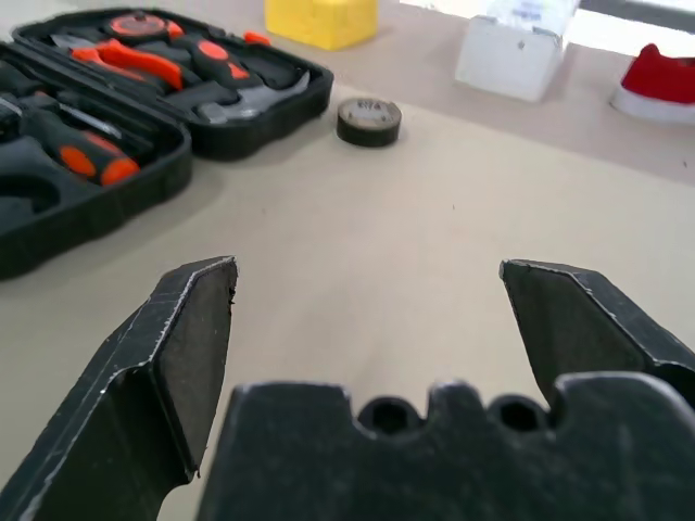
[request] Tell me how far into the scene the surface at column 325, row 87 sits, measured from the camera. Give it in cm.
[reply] From the lens, the surface at column 325, row 87 is about 32.7 cm away.
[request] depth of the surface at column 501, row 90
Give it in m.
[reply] From where the picture was taken, the surface at column 501, row 90 is about 0.430 m away.
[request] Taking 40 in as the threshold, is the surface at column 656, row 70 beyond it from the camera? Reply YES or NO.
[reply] NO
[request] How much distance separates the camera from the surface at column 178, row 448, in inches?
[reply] The surface at column 178, row 448 lies at roughly 2.6 in from the camera.
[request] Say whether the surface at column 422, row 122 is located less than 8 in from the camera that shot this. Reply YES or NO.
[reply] NO
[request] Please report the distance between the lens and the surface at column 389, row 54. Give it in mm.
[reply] The surface at column 389, row 54 appears at a camera distance of 481 mm.
